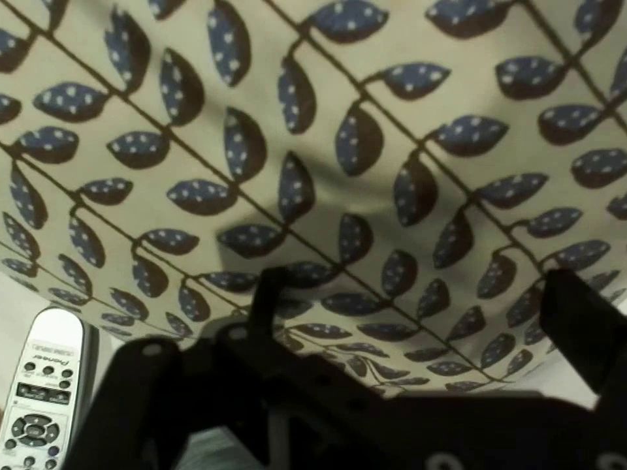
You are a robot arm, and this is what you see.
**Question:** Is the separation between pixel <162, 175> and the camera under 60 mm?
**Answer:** Nope

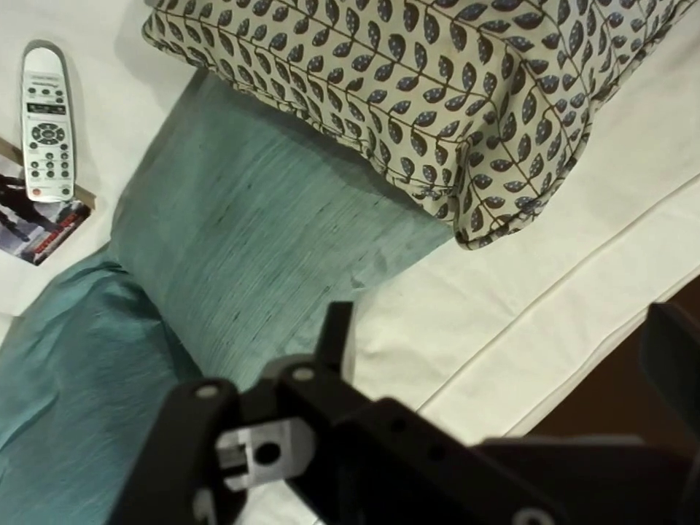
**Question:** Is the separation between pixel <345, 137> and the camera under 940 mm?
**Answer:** Yep

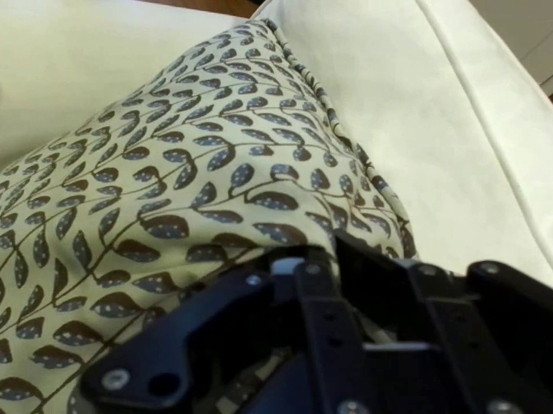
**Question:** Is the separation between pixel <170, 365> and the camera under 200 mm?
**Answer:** Yep

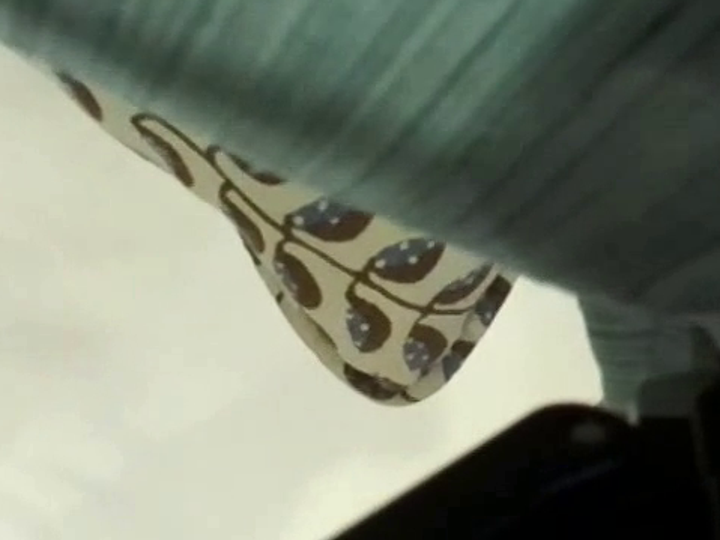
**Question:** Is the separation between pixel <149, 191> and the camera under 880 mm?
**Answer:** Yep

